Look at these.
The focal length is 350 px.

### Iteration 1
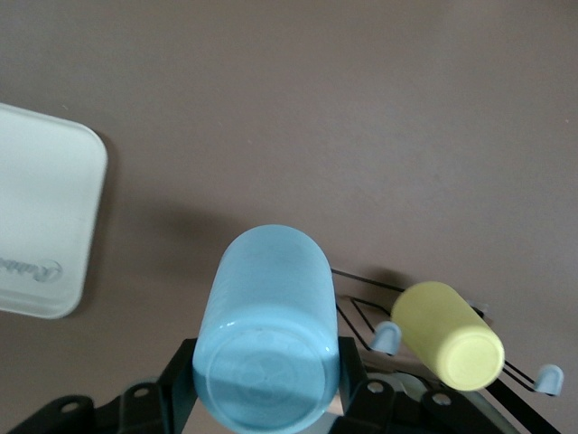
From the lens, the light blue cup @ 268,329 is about 0.128 m away.
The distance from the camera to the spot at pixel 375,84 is 0.399 m.

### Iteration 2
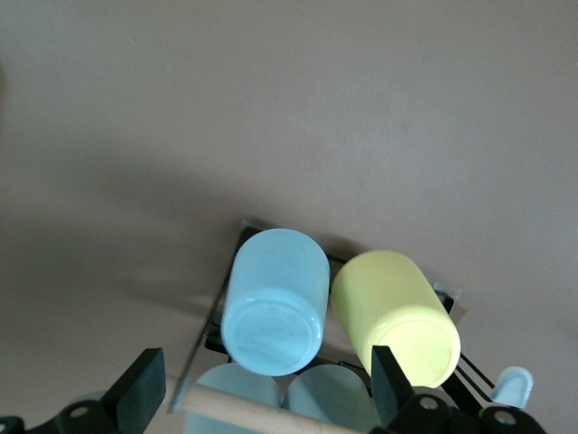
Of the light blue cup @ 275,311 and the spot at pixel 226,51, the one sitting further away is the spot at pixel 226,51.
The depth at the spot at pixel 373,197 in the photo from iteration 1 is 0.418 m.

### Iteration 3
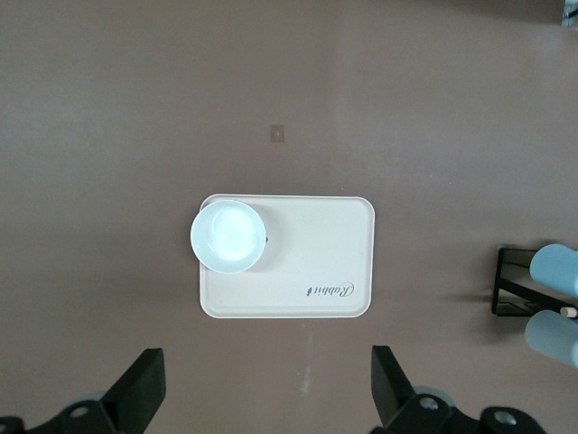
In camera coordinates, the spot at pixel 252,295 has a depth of 0.627 m.
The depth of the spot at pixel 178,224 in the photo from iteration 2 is 0.343 m.
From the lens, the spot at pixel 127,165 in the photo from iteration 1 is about 0.388 m away.
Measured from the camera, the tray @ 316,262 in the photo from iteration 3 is 0.630 m away.
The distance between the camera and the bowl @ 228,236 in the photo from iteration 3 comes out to 0.595 m.
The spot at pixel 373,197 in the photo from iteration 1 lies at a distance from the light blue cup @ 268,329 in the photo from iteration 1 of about 0.316 m.
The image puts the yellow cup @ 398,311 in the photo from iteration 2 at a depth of 0.198 m.
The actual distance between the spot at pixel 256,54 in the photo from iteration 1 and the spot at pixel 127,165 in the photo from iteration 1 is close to 0.188 m.
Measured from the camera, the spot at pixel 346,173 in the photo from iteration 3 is 0.618 m away.
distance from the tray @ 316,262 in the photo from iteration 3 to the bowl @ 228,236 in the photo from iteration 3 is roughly 0.164 m
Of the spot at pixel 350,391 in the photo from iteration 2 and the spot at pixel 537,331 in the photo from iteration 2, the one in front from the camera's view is the spot at pixel 350,391 in the photo from iteration 2.
